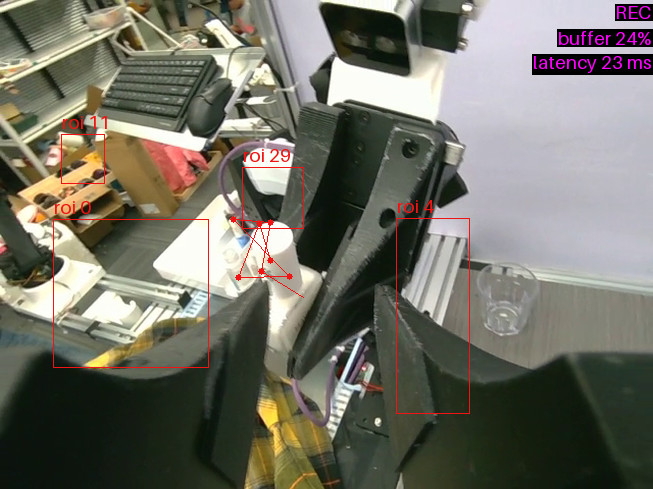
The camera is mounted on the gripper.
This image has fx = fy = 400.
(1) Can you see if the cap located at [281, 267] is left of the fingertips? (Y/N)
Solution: Y
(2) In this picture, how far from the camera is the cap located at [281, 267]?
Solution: 15 cm
